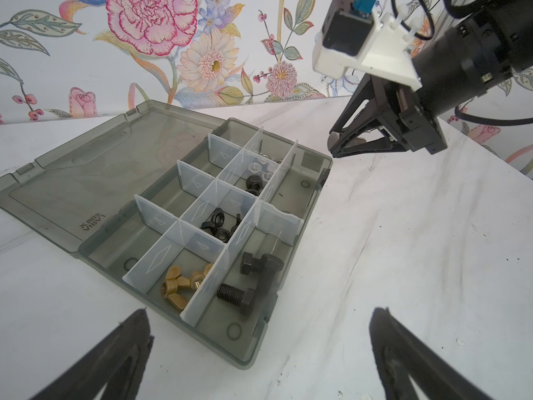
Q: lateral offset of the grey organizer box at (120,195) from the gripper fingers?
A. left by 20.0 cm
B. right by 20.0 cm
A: A
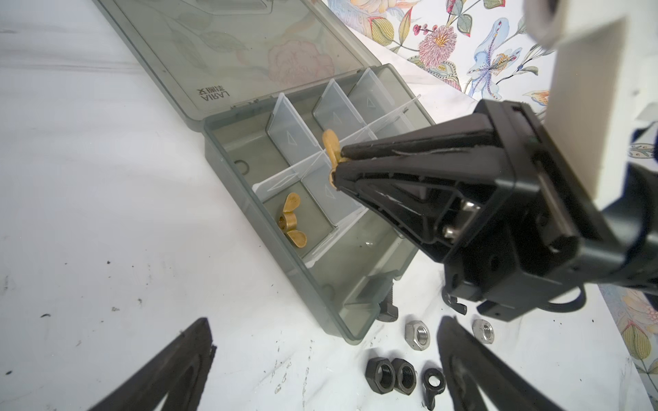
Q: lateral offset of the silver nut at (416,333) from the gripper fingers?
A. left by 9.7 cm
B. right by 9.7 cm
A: B
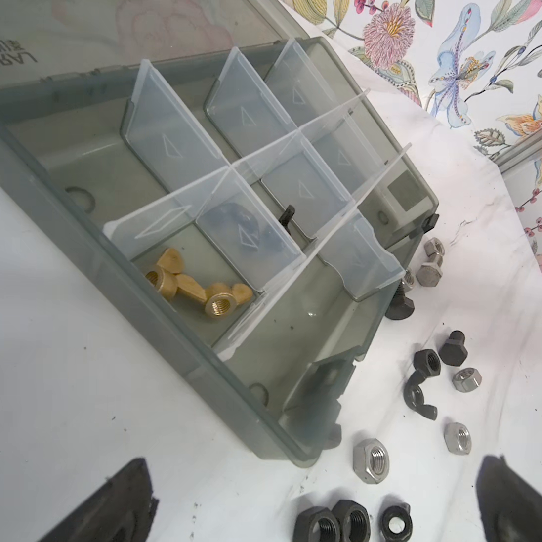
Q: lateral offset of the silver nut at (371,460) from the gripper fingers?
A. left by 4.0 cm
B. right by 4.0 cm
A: B
